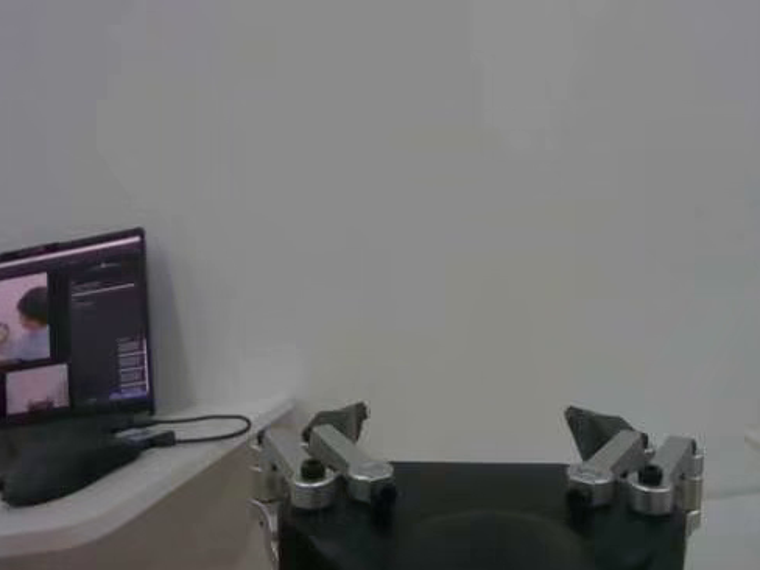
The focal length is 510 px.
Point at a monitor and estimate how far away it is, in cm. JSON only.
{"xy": [49, 349], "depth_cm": 69.0}
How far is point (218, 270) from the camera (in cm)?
69.1
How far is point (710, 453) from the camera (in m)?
0.618
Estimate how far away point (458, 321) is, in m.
0.651
